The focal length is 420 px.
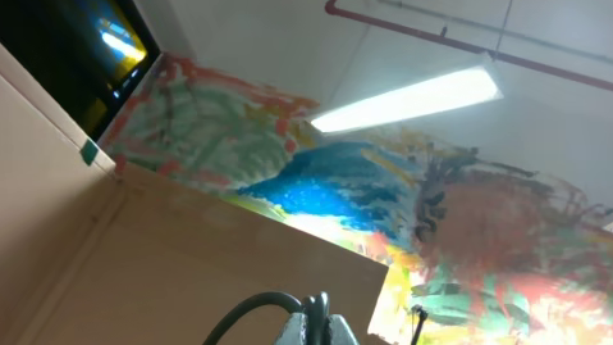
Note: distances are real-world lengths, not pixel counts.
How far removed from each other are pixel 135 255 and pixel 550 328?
223.1 centimetres

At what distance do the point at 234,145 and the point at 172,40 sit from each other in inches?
43.38

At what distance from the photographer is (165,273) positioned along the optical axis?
904 mm

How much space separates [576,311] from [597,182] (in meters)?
0.83

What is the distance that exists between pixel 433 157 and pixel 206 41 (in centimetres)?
197.1

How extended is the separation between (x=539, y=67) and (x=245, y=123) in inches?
81.14

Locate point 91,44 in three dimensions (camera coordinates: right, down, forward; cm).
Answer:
(-160.3, -95.3, 316.8)

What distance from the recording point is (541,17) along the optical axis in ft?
7.00

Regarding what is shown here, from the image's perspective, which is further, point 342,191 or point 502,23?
point 342,191

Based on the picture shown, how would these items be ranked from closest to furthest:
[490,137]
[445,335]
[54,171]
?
1. [54,171]
2. [445,335]
3. [490,137]

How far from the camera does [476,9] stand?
88.56 inches

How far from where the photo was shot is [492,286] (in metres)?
2.33

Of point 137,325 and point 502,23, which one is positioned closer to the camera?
point 137,325

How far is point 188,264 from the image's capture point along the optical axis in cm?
91.0

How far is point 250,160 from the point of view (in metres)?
3.12

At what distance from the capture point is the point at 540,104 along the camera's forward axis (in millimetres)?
2536

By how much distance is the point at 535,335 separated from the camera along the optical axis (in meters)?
2.17

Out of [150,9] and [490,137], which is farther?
[150,9]

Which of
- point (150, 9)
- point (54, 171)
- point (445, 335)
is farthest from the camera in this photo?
point (150, 9)

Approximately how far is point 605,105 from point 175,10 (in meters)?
3.00

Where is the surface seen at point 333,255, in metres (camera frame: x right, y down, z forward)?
(0.059, 0.182, 0.898)

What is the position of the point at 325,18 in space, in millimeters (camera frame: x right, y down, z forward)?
(125, -979, 2680)

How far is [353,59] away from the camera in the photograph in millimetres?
2837
